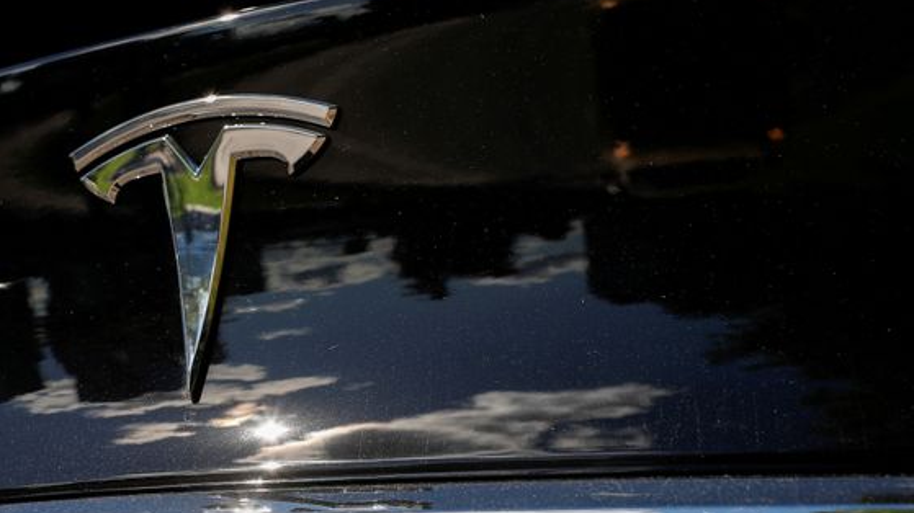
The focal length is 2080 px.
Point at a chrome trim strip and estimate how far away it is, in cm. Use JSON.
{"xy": [203, 113], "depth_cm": 63.0}
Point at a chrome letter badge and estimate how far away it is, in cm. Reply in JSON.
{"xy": [201, 187], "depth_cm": 63.0}
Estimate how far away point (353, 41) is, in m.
0.62
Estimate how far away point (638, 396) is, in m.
0.58
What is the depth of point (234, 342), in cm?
63.6
